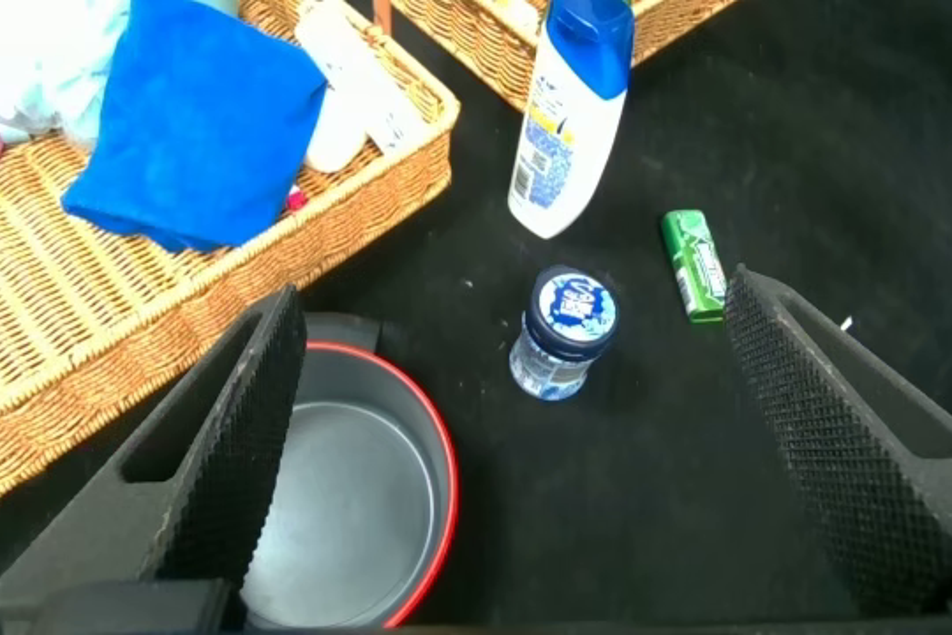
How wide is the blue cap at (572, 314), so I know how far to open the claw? Around 4.5 cm across.
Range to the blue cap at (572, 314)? The depth is 29.1 cm.
